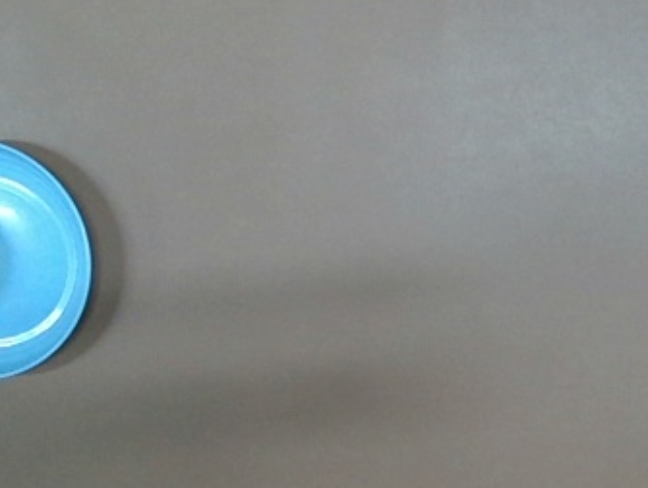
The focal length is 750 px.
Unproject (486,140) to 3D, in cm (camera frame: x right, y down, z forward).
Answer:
(13.2, -8.4, 59.6)

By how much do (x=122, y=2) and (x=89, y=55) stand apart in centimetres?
5.1

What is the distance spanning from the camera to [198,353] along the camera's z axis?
2.144 ft

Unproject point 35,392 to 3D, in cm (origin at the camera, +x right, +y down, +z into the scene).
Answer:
(-24.7, 12.9, 68.2)

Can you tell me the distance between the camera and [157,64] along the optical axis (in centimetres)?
63.6

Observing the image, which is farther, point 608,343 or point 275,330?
point 275,330

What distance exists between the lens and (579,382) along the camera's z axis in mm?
601

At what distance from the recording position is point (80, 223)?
0.644 metres

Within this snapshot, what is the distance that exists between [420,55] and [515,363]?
26.4 cm

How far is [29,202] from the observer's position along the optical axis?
2.160 feet

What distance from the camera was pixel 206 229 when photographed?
2.108 ft

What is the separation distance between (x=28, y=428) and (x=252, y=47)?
0.383 meters

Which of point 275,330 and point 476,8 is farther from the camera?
point 275,330

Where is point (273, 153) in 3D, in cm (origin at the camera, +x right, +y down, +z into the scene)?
(-4.0, -7.3, 62.7)

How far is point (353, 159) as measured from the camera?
2.022 ft

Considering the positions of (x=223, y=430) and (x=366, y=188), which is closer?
(x=366, y=188)

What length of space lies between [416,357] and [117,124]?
314 millimetres

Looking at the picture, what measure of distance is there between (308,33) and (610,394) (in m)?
0.386

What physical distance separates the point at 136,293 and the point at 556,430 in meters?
0.373

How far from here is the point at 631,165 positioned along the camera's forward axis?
579 millimetres

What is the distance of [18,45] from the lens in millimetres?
654
